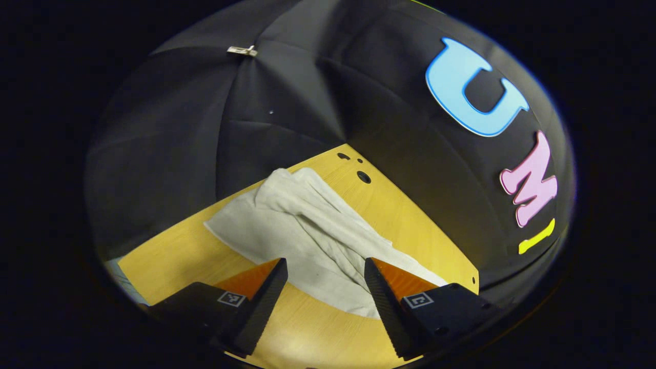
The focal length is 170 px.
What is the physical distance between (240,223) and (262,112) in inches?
18.98

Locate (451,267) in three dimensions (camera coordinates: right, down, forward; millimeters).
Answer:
(452, 331, 405)

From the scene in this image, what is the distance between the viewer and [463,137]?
12.34 inches

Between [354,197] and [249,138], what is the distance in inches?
17.57

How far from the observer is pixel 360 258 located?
0.252 m

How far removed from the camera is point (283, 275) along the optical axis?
115 millimetres

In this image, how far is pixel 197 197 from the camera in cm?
47.1

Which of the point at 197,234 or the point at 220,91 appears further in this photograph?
the point at 220,91

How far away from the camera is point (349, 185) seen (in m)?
0.439

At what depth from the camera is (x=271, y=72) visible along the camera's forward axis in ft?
1.251

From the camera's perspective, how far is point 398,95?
1.188 feet

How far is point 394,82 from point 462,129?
0.236 metres

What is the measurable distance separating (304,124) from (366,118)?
233mm

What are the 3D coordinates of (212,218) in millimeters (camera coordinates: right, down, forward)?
(-153, 45, 174)

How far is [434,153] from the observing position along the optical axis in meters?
0.417

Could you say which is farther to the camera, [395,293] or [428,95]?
[428,95]

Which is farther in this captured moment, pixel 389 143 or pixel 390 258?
pixel 389 143
